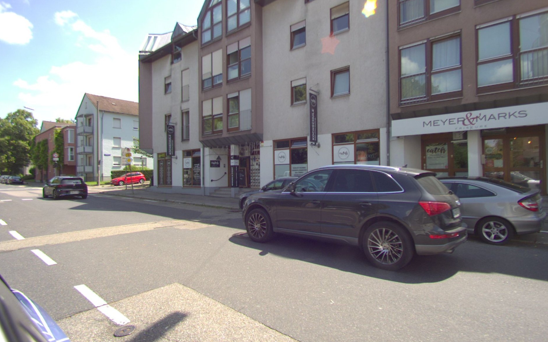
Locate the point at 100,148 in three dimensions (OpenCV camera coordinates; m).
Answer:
(-24.46, -3.13, 40.99)

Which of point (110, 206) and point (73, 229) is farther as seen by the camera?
point (110, 206)

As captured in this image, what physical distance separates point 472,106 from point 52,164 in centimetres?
5609

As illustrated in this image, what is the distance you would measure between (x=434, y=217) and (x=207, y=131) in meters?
16.0

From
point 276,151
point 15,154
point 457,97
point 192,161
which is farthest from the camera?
point 15,154

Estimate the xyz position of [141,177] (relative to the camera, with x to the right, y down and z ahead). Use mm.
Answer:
(-16603, 825, 36360)

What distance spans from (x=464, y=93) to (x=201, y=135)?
45.8 feet

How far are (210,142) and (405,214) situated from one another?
14.9m

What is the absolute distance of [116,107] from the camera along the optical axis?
4571 centimetres

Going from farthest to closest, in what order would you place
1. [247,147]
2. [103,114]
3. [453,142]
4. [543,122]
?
[103,114] → [247,147] → [453,142] → [543,122]

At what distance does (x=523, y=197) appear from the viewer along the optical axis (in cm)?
614

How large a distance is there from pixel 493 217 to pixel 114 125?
47410mm

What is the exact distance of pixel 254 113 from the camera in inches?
613

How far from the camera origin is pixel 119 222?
997cm

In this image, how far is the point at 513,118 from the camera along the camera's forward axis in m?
8.81

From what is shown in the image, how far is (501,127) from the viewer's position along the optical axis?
8.99 meters

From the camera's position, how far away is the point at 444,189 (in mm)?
4119

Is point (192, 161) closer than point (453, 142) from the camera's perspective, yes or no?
No

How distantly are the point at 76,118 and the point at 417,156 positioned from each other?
169ft

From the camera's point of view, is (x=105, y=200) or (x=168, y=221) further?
(x=105, y=200)

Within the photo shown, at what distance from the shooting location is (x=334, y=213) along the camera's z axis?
201 inches

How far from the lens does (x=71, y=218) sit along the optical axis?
11.0m

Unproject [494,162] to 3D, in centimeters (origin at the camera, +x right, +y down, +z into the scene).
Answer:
(797, -31, 1065)
